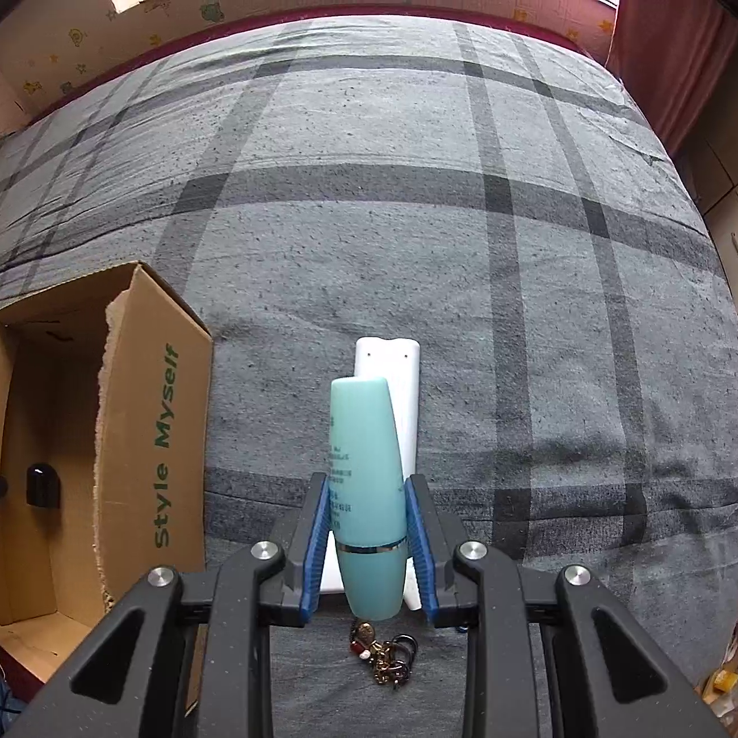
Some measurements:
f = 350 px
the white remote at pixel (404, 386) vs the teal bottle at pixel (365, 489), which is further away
The white remote

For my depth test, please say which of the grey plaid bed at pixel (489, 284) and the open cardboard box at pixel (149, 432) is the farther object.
The grey plaid bed

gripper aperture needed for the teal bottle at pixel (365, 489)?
2.4cm

